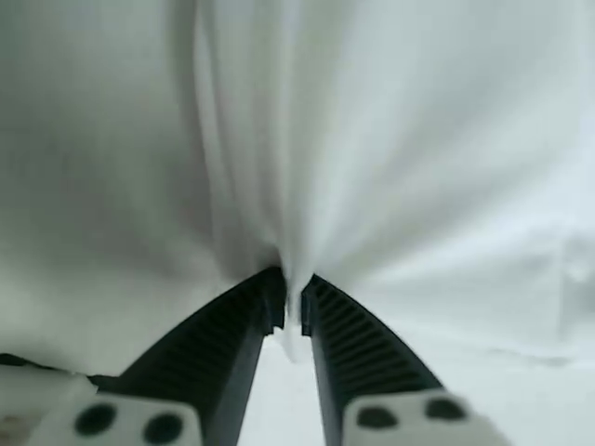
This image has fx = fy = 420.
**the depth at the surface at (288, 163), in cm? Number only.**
11

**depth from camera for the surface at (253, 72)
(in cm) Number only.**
10

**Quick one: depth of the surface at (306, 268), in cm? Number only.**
13

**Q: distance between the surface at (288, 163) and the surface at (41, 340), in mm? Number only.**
94

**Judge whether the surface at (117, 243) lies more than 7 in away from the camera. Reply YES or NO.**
NO

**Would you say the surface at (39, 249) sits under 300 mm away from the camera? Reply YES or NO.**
YES

